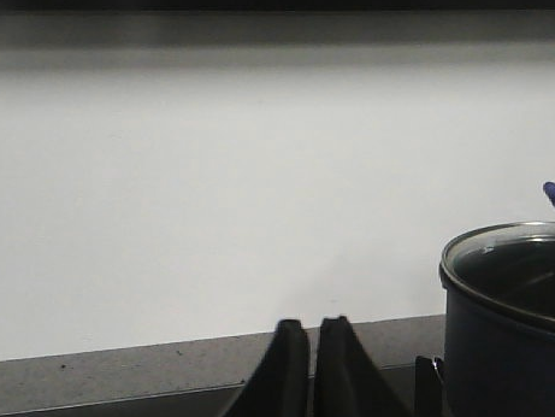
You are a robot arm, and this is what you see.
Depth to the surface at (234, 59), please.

Looks like 52.6 cm.

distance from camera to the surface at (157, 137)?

It's about 53.2 cm away.

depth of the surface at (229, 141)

Its depth is about 54.4 cm.

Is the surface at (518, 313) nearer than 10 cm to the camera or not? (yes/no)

No

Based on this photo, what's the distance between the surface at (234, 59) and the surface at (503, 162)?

I get 29.0 cm.

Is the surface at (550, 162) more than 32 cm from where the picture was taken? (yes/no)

Yes

